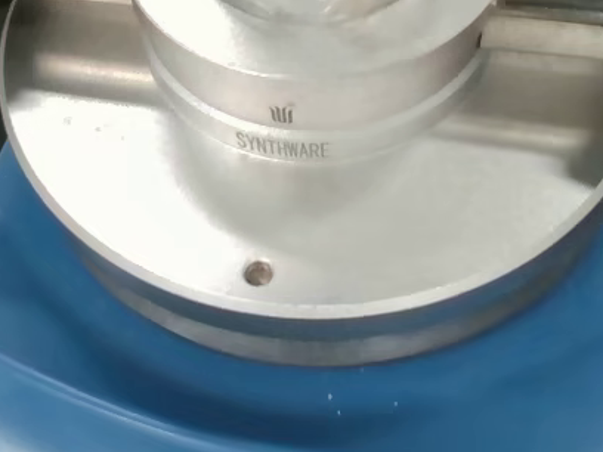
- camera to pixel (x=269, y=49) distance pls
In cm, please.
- That's 16.4 cm.
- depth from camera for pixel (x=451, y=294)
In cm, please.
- The depth is 16.7 cm.
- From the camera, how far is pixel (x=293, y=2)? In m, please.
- 0.165 m.
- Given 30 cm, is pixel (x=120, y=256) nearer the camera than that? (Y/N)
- Y
